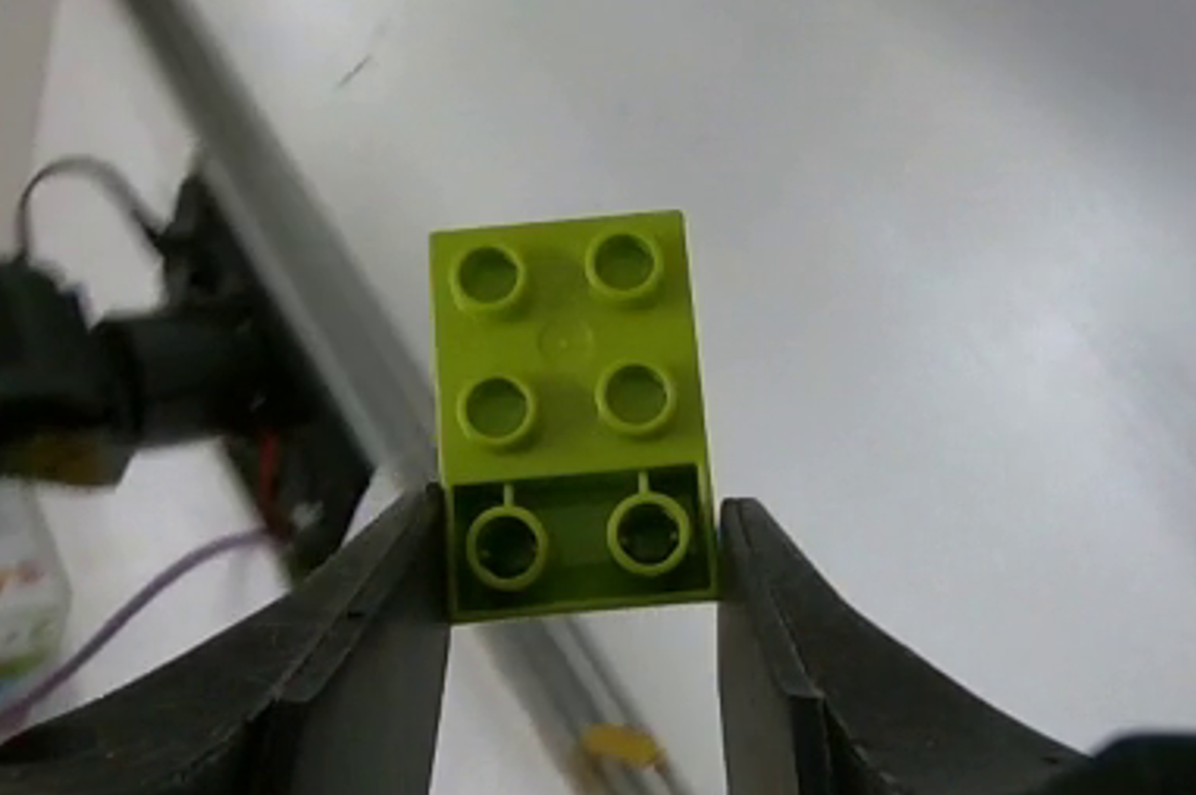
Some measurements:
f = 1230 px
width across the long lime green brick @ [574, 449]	0.03 metres.
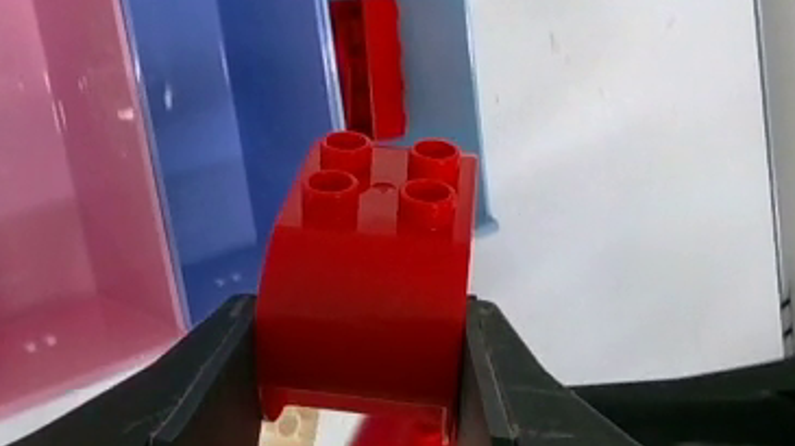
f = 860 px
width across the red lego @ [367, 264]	0.03 metres.
